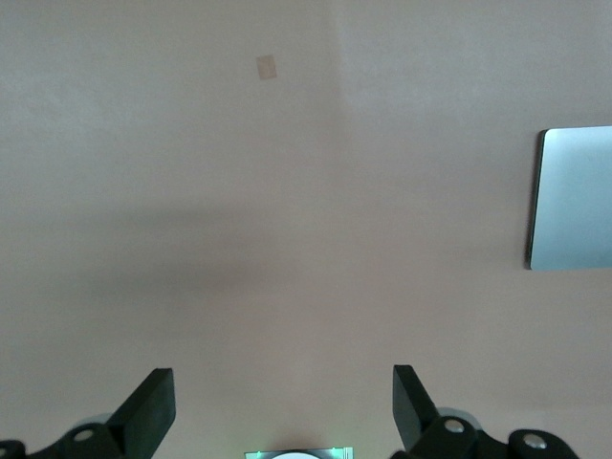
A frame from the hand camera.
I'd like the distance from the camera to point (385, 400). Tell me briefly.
Judging by eye, point (385, 400) is 24.8 inches from the camera.
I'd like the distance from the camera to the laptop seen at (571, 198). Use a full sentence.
Judging by eye, the laptop seen at (571, 198) is 21.2 inches from the camera.
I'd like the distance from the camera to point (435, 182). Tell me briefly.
Judging by eye, point (435, 182) is 21.1 inches from the camera.
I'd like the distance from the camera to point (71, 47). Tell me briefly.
Judging by eye, point (71, 47) is 19.1 inches from the camera.
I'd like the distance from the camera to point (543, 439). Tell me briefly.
Judging by eye, point (543, 439) is 3.7 inches from the camera.
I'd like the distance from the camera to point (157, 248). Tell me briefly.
Judging by eye, point (157, 248) is 22.0 inches from the camera.
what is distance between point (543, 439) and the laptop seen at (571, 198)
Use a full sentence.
The actual distance between point (543, 439) and the laptop seen at (571, 198) is close to 22.0 inches.
